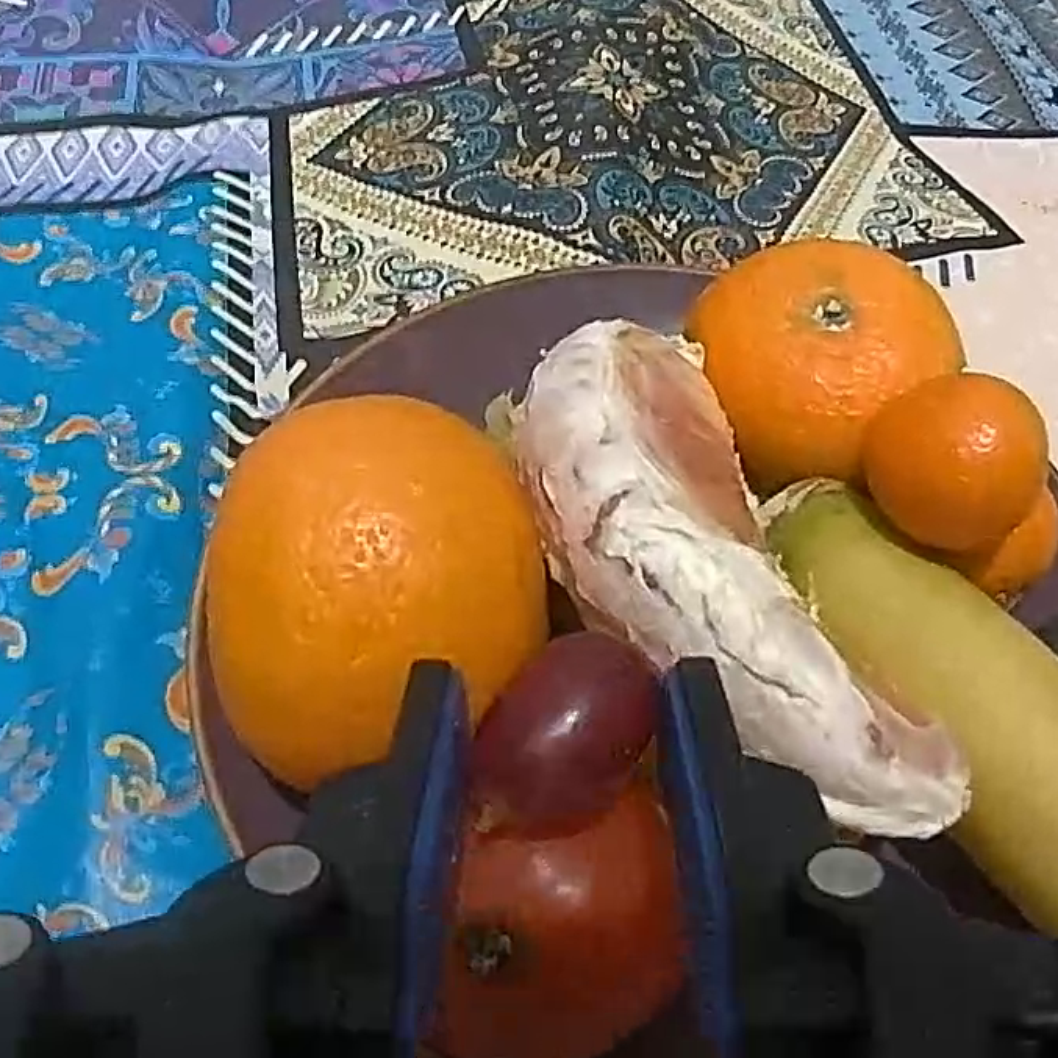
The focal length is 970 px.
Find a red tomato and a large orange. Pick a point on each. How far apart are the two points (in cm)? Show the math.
Red tomato: pixel (563, 943), depth ≈ 11.4 cm
Large orange: pixel (372, 533), depth ≈ 13.1 cm
Offset across the image ≈ 5.9 cm
Depth offset = 13.1 - 11.4 = 1.7 cm
Total distance = sqrt(offset across the image^2 + depth offset^2) = sqrt(5.9^2 + 1.7^2) = 6.1 cm
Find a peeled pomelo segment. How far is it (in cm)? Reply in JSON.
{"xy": [624, 443], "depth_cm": 14.6}
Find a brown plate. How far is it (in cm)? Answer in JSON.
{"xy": [458, 350], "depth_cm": 22.2}
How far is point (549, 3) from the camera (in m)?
0.346
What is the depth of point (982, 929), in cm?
6.9
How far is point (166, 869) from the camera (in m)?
0.148
